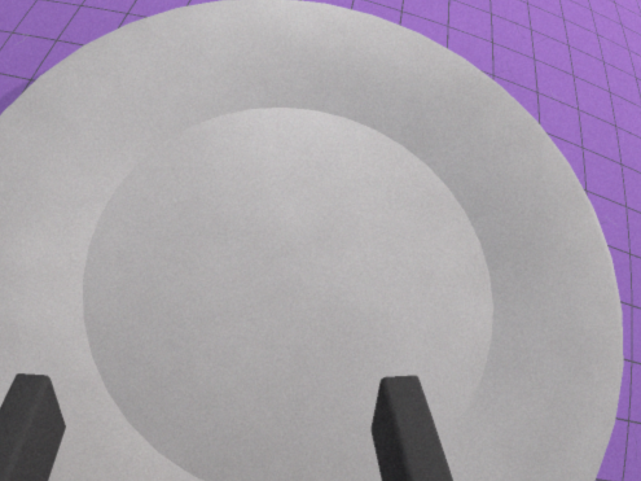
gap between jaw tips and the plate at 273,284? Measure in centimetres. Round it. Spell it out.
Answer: seven centimetres
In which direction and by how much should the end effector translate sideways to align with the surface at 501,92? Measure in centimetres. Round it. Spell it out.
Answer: twelve centimetres right
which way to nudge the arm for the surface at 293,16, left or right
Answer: right
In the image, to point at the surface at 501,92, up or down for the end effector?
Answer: up
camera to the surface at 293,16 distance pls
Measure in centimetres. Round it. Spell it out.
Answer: twenty-two centimetres
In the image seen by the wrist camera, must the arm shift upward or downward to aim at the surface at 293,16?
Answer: up
